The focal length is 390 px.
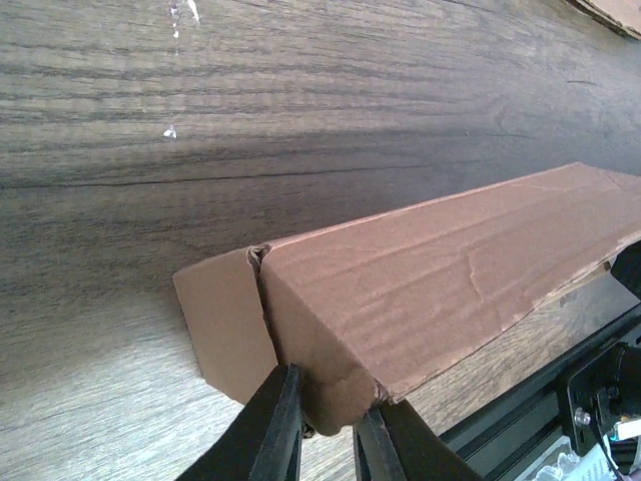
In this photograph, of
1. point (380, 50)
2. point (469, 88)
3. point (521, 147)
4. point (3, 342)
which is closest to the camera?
point (3, 342)

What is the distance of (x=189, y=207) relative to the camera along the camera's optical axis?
7.00 inches

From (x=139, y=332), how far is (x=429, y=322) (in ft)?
0.412

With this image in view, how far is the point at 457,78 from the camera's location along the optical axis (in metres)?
0.292

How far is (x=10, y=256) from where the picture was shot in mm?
141

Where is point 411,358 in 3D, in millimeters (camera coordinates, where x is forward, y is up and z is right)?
(81, -24, 18)

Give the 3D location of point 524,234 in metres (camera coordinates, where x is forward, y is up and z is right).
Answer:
(0.129, 0.003, 0.066)

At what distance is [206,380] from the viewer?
0.566ft

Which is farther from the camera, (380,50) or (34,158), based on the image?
(380,50)

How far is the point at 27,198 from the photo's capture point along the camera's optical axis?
14.5 centimetres

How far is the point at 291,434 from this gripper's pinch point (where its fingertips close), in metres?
0.019

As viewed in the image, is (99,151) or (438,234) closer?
(438,234)

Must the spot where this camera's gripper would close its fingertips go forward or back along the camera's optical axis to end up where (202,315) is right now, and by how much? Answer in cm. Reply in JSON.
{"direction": "forward", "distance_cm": 5.5}

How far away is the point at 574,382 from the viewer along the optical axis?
333 millimetres

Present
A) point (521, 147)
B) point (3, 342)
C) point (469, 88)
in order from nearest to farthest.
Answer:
1. point (3, 342)
2. point (469, 88)
3. point (521, 147)

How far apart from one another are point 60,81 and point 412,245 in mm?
150

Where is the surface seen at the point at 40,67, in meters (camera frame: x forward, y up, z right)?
(0.150, 0.068, -0.110)

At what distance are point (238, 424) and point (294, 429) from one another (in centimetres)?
2.1

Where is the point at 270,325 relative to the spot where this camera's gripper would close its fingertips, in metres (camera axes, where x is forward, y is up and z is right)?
(0.010, 0.013, -0.015)

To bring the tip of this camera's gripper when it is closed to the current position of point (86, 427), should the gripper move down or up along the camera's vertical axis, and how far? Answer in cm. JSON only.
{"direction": "down", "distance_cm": 3.6}

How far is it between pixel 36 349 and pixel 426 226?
0.147 meters

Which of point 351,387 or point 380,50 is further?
point 380,50

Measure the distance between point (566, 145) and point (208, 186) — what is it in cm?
35.6

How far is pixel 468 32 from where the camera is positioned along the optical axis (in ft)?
0.998

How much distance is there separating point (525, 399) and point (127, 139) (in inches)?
12.86

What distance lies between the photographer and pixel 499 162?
0.314m

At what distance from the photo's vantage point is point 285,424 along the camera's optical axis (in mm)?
68
